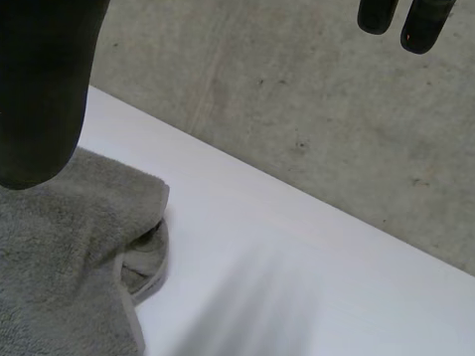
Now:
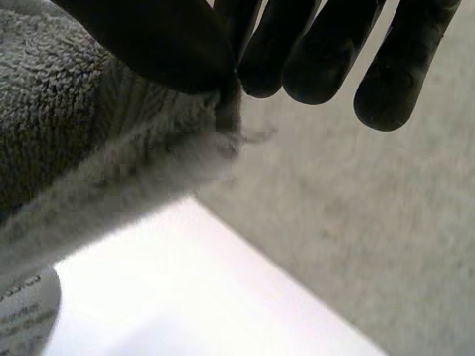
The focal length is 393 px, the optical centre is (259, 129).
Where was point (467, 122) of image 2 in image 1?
out of view
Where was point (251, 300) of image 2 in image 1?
[356, 266]
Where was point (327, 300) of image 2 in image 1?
[430, 249]
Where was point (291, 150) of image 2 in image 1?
[360, 100]
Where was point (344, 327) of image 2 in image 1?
[455, 273]
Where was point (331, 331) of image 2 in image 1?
[444, 281]
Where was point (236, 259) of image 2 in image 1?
[326, 226]
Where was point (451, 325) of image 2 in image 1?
out of view
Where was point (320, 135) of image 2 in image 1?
[389, 77]
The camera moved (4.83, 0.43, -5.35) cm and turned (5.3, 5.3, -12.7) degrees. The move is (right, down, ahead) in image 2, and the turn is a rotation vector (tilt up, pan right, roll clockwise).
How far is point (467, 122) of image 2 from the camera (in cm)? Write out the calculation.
Match in image 1: out of view, so can't triangulate
Depth ≈ 66.0 cm
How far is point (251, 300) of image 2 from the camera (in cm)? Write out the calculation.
Match in image 1: (356, 266)
Lens distortion: small
Corrected for the turn = (356, 266) rotated by (-5.3, -5.3, 12.7) degrees = (284, 320)
Disparity in x = 284 - 251 = 33 px
Pixels from centre = 284 - 259 = 25 px
Depth = (focal length × move right - pixels from centre × move ahead) / disparity = (393 × 4.83 - 25 × (-5.35)) / 33 = (1898.19 - (-133.75)) / 33 = 2031.94 / 33 = 61.6 cm
